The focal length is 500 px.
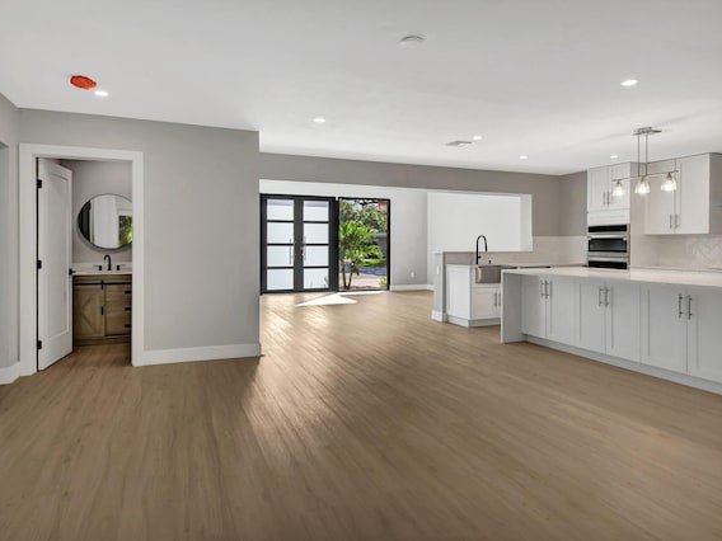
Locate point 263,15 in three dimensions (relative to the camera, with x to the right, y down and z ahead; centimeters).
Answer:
(-53, -138, 272)

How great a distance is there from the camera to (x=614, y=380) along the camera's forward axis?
4247 millimetres

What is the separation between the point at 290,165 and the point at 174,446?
464cm

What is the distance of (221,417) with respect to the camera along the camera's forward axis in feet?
11.2

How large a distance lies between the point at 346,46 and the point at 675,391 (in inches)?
140

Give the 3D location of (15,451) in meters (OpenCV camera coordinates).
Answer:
(-1.95, 1.03, 2.85)

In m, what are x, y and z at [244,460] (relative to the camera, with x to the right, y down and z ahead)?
(-0.63, 1.03, 2.70)

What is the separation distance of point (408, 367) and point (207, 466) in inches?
97.4

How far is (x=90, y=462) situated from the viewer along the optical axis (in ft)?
8.81

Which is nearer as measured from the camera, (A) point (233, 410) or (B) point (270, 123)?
(A) point (233, 410)

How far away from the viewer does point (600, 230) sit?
311 inches

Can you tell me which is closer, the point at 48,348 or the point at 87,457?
the point at 87,457

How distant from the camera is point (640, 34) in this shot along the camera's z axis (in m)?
2.96

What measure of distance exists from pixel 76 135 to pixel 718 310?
18.6 ft

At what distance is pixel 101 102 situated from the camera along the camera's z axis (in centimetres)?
432

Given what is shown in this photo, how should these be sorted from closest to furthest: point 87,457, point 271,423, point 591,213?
point 87,457, point 271,423, point 591,213

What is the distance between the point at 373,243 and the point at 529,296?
7191 mm

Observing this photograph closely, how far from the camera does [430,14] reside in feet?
8.88

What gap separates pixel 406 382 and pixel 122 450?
7.27 feet

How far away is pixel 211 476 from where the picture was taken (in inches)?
99.0

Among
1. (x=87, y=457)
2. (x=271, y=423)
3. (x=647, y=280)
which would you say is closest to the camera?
(x=87, y=457)

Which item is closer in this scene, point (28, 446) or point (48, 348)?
point (28, 446)

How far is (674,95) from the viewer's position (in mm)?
4145
